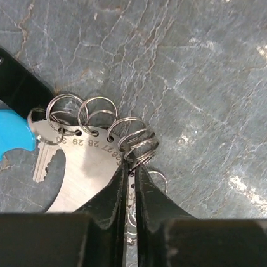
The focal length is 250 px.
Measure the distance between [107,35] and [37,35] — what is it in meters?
0.035

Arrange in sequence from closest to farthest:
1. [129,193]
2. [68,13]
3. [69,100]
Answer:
[129,193]
[68,13]
[69,100]

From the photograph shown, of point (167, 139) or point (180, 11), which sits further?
point (167, 139)

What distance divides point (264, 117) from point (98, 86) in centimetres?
9.6

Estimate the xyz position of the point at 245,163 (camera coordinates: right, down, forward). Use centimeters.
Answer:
(7.1, 1.9, 15.6)

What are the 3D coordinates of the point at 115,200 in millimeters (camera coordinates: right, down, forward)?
(-7, 25, 90)

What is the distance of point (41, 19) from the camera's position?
0.122 meters

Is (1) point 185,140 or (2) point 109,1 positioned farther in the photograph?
(1) point 185,140

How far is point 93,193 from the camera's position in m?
0.170

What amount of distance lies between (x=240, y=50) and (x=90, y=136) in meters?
0.094

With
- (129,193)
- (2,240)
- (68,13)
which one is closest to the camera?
(2,240)

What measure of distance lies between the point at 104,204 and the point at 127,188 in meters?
0.021

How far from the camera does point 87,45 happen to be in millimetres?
127

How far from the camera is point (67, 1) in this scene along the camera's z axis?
118 mm

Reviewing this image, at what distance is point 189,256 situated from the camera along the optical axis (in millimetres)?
30

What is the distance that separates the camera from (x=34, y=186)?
170 millimetres

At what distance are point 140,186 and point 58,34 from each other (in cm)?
8.5

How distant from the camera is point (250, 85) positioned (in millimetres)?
133

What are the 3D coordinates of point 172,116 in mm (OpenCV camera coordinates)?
(23, -9, 143)

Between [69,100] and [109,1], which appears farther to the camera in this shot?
[69,100]

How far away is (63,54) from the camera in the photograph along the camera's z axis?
0.129 metres

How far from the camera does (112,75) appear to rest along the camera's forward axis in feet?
0.437

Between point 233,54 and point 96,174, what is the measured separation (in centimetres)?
10.7
